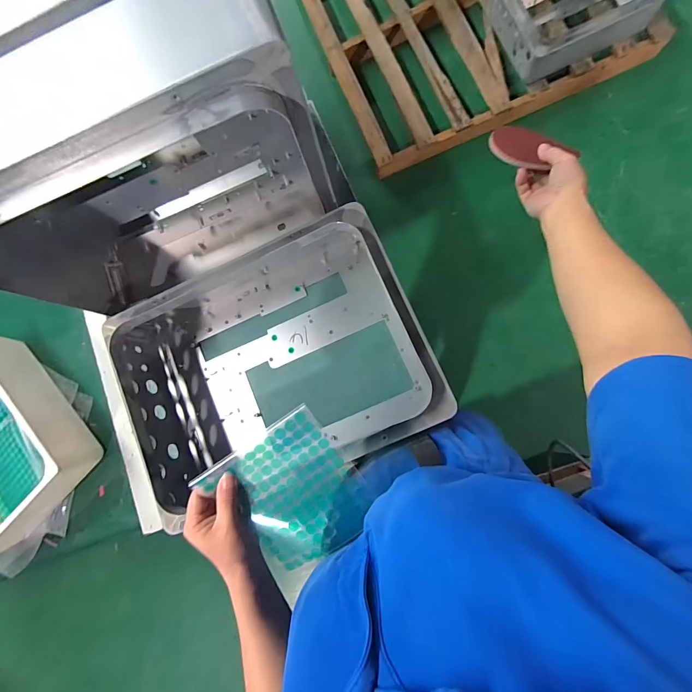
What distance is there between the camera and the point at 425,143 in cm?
127.7

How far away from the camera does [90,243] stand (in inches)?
23.27

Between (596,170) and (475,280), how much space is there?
1.809 ft

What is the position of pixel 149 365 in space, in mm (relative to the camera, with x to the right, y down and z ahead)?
(-353, 36, 605)

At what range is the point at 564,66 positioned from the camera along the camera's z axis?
1194mm

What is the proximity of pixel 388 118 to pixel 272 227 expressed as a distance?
1.11 m

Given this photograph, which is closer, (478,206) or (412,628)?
(412,628)

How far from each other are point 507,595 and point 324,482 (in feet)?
0.67

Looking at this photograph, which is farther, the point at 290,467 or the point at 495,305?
the point at 495,305

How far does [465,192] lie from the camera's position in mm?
1288

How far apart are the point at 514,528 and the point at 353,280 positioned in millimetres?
460

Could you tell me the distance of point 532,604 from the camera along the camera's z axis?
0.580 ft

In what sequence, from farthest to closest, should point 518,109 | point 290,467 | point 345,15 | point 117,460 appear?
point 345,15 > point 518,109 > point 117,460 > point 290,467

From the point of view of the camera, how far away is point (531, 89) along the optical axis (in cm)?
123.7

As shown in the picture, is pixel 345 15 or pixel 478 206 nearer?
pixel 478 206

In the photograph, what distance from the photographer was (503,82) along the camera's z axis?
123.5 cm

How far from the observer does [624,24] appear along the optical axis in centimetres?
112.0

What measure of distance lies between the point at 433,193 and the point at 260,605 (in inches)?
55.23

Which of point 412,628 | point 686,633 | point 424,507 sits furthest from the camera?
point 424,507

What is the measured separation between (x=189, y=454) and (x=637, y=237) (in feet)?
4.97

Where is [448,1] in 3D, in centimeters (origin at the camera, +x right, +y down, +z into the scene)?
(40.3, -135.0, 131.9)

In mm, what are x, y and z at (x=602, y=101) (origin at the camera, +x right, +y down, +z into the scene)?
(975, -927, 1278)

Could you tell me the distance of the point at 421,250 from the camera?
1.34 metres
